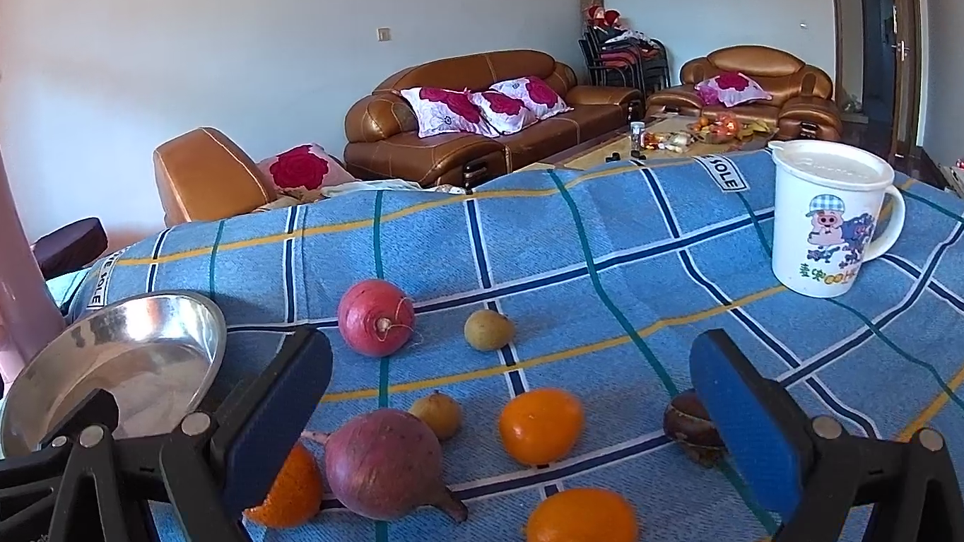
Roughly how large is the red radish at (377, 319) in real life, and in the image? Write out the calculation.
True span ≈ 4.8 cm
Edges: (345, 293), (405, 343)
Span in pixels = √((405 - 345)² + (343 - 293)²) = 78 px
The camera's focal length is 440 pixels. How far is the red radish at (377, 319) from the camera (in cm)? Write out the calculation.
Distance from the camera = focal length × true span / span in pixels = 440 × 4.8 / 78 = 27.1 cm
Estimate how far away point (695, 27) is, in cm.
357.9
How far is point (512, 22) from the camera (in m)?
3.483
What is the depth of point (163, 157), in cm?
106.3
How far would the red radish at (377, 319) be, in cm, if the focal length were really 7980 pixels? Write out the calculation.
Distance from the camera = focal length × true span / span in pixels = 7980 × 4.8 / 78 = 491.1 cm
